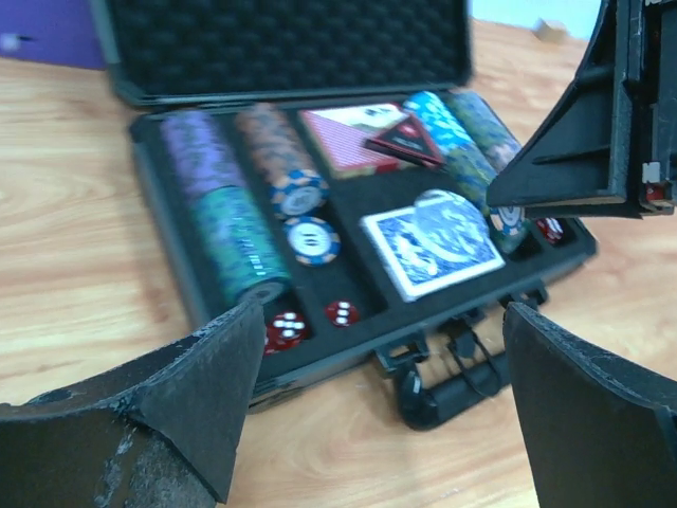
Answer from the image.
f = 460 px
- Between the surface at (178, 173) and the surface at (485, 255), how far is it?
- Approximately 0.215 metres.
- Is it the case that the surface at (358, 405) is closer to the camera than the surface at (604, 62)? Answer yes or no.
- No.
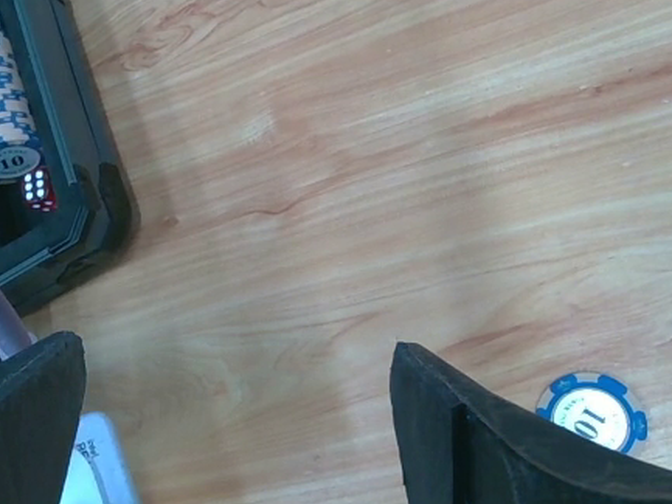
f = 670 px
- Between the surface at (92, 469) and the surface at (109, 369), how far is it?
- Approximately 0.155 metres.
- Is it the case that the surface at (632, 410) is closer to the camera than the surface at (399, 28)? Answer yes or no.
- Yes.
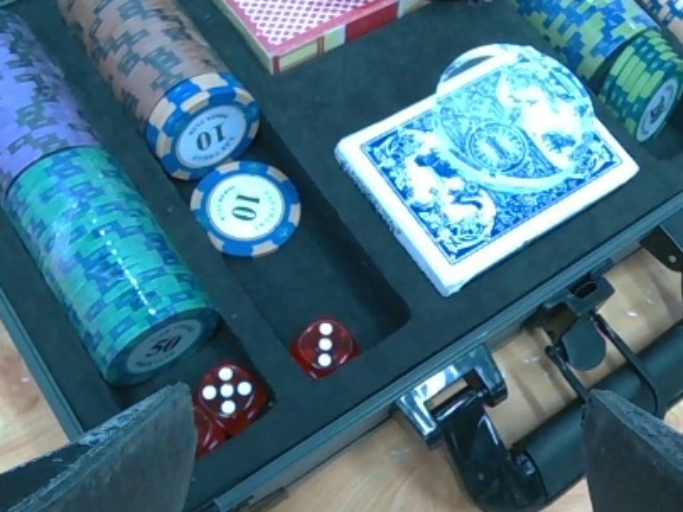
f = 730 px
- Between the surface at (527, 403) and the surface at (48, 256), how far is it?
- Approximately 0.178 metres.
